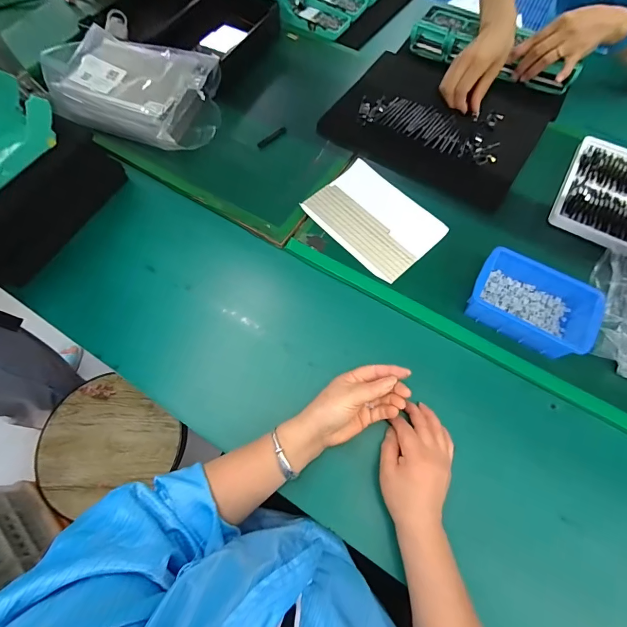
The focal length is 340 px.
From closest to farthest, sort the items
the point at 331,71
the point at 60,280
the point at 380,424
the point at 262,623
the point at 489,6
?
the point at 262,623 → the point at 380,424 → the point at 60,280 → the point at 489,6 → the point at 331,71

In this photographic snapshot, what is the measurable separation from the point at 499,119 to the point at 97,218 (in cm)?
72.1

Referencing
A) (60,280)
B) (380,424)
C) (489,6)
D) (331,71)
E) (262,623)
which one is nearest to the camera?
(262,623)

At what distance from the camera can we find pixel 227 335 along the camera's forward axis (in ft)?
1.82

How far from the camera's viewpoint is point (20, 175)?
0.46 meters

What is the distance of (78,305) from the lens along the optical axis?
19.50 inches

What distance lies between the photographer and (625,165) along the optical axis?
0.55 meters

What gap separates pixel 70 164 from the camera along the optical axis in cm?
48.6

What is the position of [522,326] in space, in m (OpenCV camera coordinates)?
(0.265, 0.017, 0.431)

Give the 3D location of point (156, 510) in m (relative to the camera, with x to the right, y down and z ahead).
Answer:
(-0.155, 0.195, 0.336)

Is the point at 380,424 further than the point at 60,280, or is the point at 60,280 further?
the point at 60,280

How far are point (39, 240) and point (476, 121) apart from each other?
0.75 m

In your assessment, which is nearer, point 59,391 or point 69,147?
point 69,147

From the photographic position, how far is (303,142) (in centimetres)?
61.8

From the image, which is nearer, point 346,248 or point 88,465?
point 346,248

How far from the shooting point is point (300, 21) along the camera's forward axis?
735mm

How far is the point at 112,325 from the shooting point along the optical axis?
48.9 centimetres

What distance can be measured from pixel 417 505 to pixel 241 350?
0.33 m

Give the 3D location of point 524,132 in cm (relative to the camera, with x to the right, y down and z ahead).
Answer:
(37.1, -31.8, 59.7)

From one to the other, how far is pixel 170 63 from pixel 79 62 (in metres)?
0.18

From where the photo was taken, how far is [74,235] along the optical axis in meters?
0.55

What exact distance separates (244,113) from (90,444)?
2.358 feet

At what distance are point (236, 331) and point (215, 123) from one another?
1.255ft
